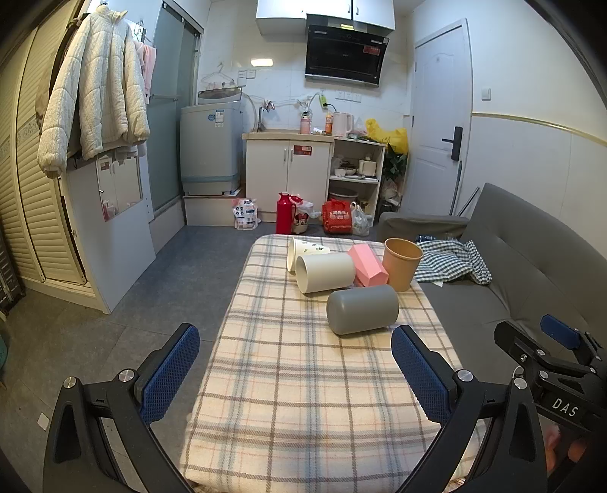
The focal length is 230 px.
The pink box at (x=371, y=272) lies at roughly 44.3 centimeters from the camera.
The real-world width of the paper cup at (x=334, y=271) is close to 6.6 centimeters.
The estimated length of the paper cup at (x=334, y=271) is 11.7 centimeters.
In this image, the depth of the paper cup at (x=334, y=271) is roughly 42.7 centimeters.
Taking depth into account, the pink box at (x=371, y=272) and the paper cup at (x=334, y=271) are 8.1 centimeters apart.
